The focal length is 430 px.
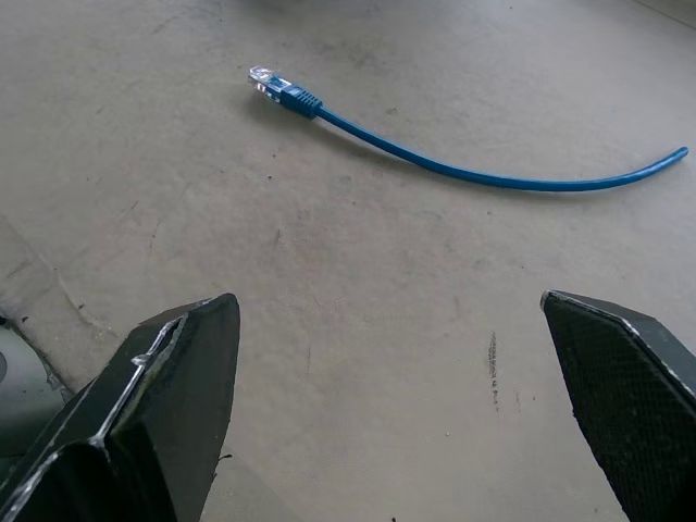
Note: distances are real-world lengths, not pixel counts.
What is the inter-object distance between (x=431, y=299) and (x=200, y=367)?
4.02 inches

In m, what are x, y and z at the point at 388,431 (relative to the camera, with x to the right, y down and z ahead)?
(0.014, 0.053, 0.134)

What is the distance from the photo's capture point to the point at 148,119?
7.36 inches

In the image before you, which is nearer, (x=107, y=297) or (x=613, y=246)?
(x=107, y=297)

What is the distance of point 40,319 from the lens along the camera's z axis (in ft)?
0.449

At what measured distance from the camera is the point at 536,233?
18.1 centimetres

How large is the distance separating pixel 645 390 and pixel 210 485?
0.243 ft

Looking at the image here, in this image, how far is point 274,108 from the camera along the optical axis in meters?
0.198

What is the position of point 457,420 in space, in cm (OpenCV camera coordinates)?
(3.7, 5.1, 13.8)

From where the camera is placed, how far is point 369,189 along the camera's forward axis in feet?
0.595

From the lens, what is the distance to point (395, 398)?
0.139m

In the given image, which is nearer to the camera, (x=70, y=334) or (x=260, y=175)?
(x=70, y=334)

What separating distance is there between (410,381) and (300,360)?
37 millimetres

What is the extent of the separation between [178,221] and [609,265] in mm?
176

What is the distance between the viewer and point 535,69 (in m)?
0.239

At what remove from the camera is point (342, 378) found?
0.141m

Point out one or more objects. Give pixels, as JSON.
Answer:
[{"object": "cable", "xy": [476, 176]}]

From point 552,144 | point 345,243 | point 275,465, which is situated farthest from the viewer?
point 552,144
